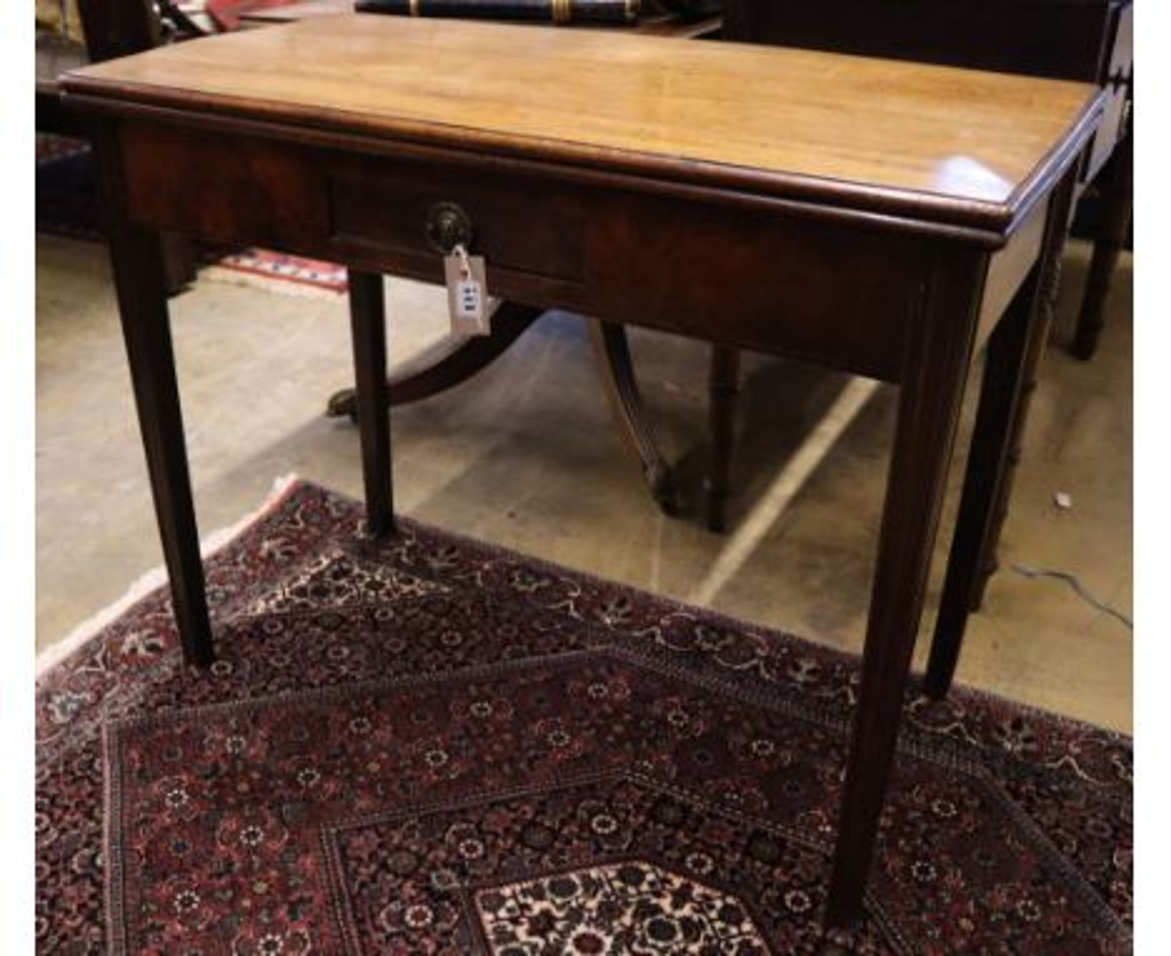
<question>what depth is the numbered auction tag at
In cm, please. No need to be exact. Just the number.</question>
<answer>162</answer>
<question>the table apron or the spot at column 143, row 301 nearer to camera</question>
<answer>table apron</answer>
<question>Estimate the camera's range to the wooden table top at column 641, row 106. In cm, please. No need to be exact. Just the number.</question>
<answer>162</answer>
